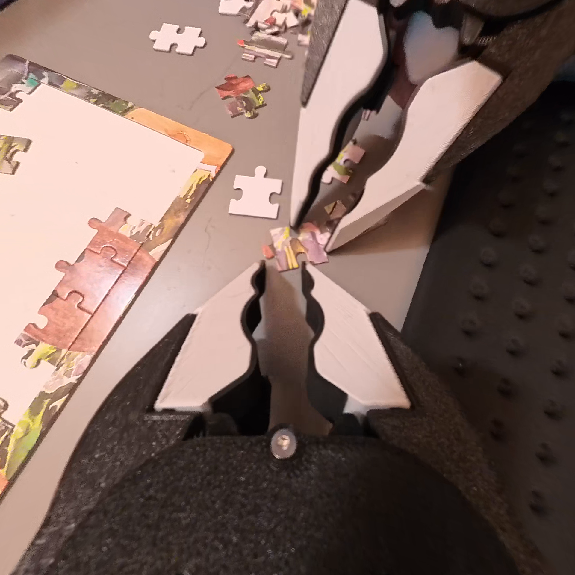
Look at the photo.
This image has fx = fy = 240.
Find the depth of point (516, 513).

about 10.9 centimeters

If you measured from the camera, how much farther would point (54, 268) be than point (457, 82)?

about 6.2 centimeters

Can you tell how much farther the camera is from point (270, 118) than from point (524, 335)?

about 6.2 centimeters

